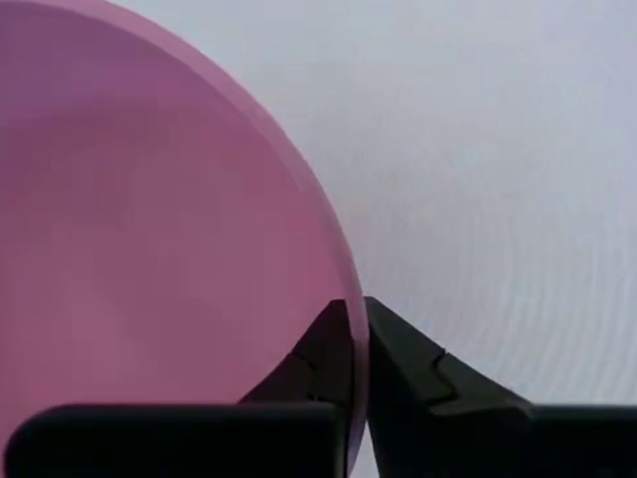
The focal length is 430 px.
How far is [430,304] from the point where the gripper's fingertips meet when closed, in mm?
79

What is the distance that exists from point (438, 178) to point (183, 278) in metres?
0.111

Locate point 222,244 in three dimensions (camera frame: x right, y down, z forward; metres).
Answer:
(-0.027, 0.002, 0.120)

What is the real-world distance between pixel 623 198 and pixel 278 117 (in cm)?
14.4

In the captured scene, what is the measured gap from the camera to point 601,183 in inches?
6.56

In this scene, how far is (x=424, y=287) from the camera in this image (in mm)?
179

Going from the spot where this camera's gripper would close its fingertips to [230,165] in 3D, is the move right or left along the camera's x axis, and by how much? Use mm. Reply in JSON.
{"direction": "left", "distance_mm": 32}

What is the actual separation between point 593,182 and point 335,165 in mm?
102

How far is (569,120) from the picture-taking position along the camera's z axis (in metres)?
0.170

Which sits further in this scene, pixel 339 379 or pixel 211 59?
pixel 211 59

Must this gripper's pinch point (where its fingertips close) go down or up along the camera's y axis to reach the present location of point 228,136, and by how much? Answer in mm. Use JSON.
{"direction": "up", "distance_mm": 46}

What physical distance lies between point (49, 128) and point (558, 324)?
18.8 centimetres

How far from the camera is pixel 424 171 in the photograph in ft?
0.593

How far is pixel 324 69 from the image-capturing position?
0.192 m

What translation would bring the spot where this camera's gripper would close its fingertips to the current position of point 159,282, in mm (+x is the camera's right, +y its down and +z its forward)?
(-56, -6, 18)

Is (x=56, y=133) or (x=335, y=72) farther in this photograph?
(x=335, y=72)

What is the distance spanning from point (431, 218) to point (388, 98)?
55 mm

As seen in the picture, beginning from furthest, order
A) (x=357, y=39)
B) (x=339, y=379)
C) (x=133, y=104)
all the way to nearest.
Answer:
(x=357, y=39) > (x=133, y=104) > (x=339, y=379)

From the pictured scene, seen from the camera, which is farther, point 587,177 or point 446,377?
point 587,177

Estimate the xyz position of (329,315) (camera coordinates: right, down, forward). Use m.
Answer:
(0.002, 0.016, 0.091)

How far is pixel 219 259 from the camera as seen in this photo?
4.78 inches

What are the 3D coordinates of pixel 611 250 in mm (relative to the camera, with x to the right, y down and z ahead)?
(112, 4, 165)

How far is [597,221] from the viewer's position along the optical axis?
0.166 meters

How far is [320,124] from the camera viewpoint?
0.191 meters

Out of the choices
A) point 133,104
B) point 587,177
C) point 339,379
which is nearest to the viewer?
point 339,379

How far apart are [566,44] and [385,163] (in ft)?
0.275

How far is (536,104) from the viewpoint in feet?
0.566
